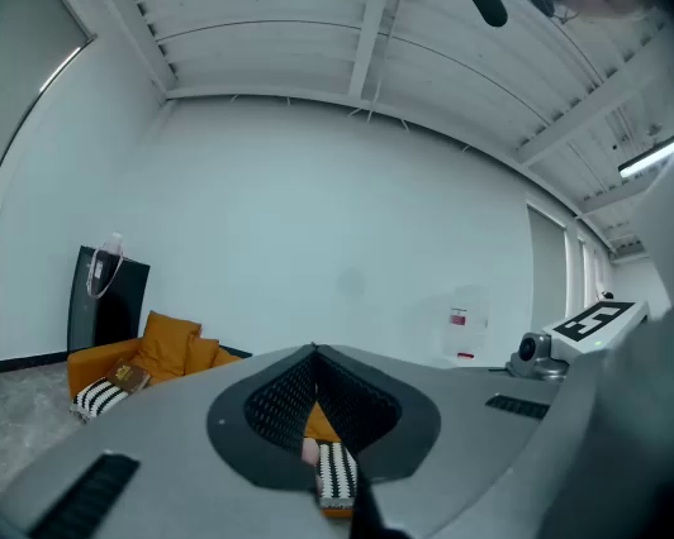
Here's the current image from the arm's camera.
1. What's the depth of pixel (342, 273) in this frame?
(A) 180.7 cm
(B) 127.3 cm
(B) 127.3 cm
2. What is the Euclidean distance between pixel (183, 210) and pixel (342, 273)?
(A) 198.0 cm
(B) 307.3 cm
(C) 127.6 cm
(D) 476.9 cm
(C) 127.6 cm
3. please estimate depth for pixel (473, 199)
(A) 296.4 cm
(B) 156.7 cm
(B) 156.7 cm
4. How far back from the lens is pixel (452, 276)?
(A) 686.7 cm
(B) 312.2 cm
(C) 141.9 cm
(C) 141.9 cm
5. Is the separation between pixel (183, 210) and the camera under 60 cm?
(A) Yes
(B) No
(B) No
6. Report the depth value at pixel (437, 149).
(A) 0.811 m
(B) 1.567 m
(B) 1.567 m
